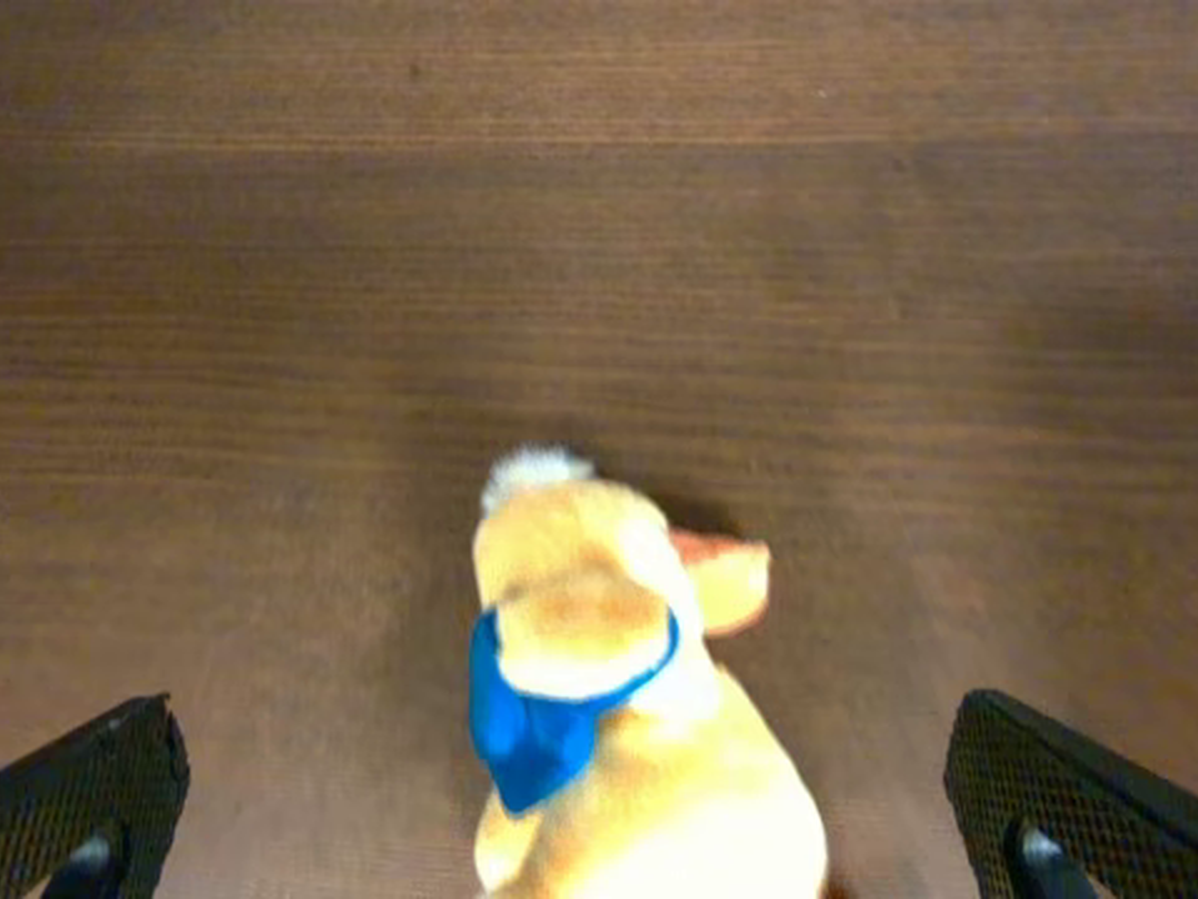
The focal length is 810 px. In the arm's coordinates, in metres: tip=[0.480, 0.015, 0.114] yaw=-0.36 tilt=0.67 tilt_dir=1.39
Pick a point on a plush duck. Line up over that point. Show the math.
Plush duck: at (650, 802)
Going straight down, the gripper lands at: (608, 697)
Gap right in the picture ≈ 0.007 m
Gap up in the picture ≈ -0.019 m
Picture right, in the arm's axes = (cos(yaw), sin(yaw)) = (cos(-0.36), sin(-0.36)) = (0.936, -0.352)
Picture up, in the arm's axes = (-sin(yaw), cos(yaw)) = (0.352, 0.936)
Move = gap right · picture right + gap up · picture up = 0.007 · (0.936, -0.352) + (-0.019) · (0.352, 0.936) = (0.000, -0.020) m
Target = tip + move = (0.480, 0.015) + (0.000, -0.020) = (0.480, -0.005) m
Distance to move = √(0.000² + (-0.020)²) = 0.02000 m
Lined up before moving (within 0.02 m)? 0.02000 ≥ 0.02, so no
